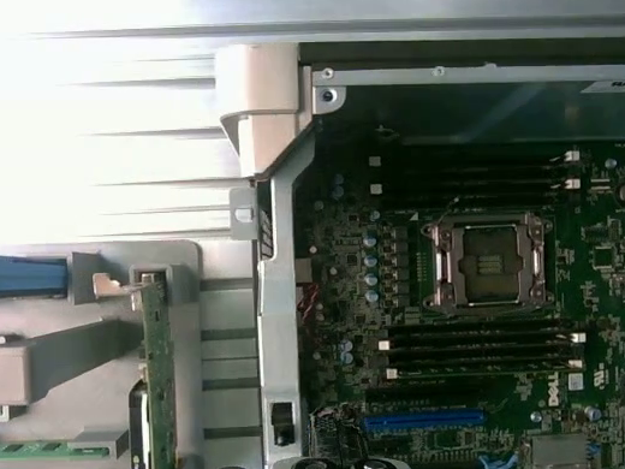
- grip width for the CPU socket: 0.08 meters
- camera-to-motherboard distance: 0.36 meters
